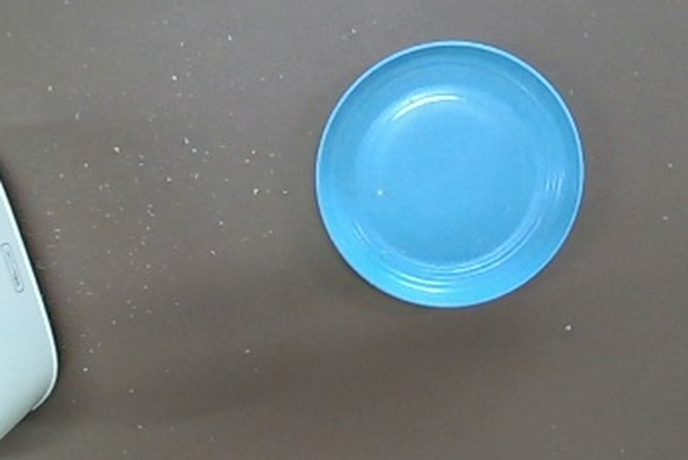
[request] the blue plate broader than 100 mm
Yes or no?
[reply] Yes.
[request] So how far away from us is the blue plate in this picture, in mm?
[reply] 584 mm.
